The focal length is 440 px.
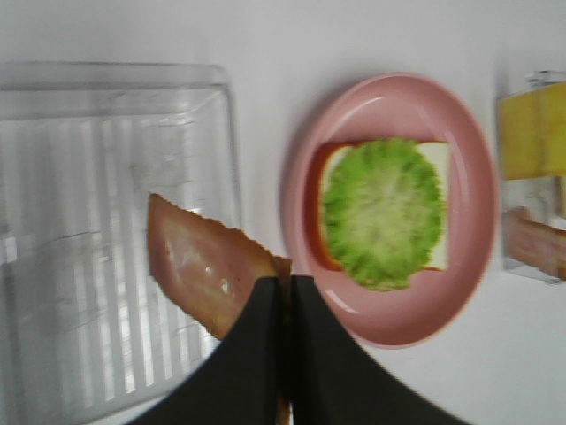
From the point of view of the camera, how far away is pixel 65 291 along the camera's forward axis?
0.248m

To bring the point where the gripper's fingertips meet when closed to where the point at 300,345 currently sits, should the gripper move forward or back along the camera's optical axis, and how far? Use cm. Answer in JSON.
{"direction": "back", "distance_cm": 3.3}

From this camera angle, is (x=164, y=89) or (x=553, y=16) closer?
(x=164, y=89)

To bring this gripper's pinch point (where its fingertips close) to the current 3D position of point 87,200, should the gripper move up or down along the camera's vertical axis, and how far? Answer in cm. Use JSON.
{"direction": "up", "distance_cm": 2.7}

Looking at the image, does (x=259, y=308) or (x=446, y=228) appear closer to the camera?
(x=259, y=308)

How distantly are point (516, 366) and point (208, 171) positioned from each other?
1.260ft

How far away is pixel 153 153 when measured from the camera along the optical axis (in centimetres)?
27.3

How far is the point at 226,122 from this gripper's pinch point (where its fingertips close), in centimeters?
14.7

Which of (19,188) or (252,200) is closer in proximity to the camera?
(19,188)

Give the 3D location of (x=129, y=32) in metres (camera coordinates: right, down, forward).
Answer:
(-0.093, -0.098, 0.268)

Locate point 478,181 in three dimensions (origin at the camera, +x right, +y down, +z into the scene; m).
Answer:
(0.174, -0.011, 0.389)

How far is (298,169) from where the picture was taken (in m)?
0.304

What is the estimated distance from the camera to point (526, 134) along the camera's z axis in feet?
1.341

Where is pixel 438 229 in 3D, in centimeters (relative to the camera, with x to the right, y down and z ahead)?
(12.7, 3.0, 35.5)

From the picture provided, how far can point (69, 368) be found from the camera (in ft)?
0.812

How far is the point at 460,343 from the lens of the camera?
41.0 centimetres

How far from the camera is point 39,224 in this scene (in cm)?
24.2

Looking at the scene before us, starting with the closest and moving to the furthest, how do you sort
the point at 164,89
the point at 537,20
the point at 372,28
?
the point at 164,89, the point at 372,28, the point at 537,20

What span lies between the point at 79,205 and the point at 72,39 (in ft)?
0.313

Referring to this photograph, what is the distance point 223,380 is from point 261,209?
9.43 inches

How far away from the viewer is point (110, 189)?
26.1 centimetres

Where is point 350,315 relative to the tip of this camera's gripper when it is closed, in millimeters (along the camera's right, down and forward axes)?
(53, 62, 213)

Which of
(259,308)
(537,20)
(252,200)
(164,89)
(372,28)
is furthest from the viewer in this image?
(537,20)

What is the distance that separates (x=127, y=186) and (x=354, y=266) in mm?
164

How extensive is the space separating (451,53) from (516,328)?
286 millimetres

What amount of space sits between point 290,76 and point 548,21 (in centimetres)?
34.9

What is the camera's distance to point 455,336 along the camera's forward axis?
0.408 meters
